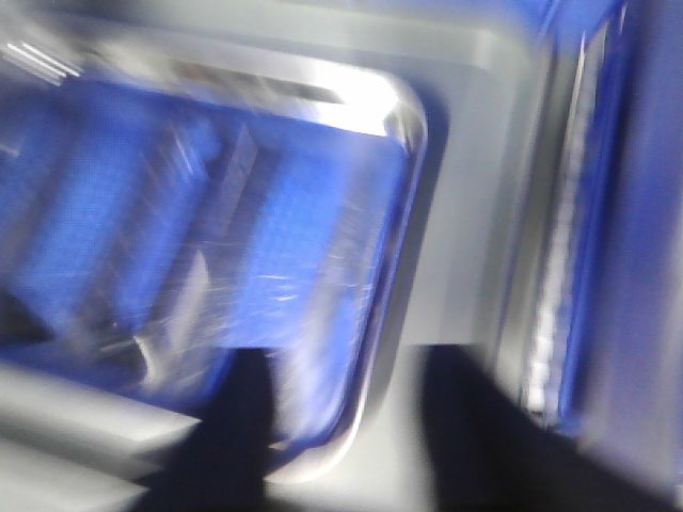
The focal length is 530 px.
viewer distance to pixel [548, 73]:
11.4 inches
pixel [438, 179] camera range:
10.5 inches
depth to pixel [315, 403]:
10.0 inches
pixel [115, 198] distance from viewpoint:
11.3 inches
pixel [208, 159] camera range:
11.2 inches
